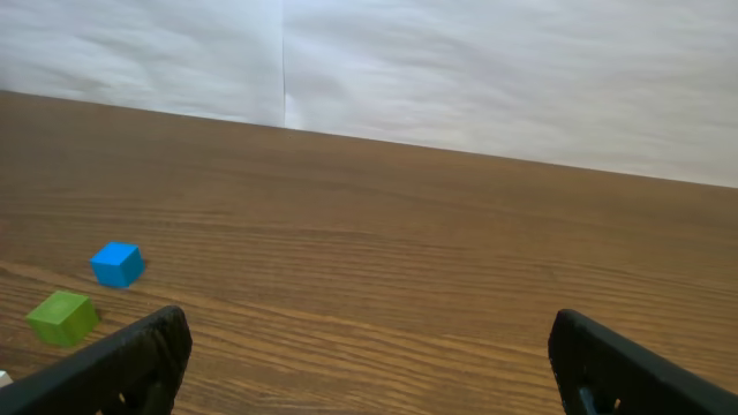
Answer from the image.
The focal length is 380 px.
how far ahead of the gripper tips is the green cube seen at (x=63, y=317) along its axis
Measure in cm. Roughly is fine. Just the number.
12
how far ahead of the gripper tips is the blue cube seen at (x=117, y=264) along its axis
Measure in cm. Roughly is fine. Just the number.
18
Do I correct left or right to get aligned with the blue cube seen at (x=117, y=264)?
left
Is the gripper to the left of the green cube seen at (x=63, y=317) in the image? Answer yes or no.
No.
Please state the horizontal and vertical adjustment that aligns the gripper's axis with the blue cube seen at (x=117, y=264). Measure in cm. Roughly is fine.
21 to the left and 11 down
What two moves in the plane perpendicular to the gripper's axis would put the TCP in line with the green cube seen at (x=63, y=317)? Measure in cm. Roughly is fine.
21 to the left and 11 down
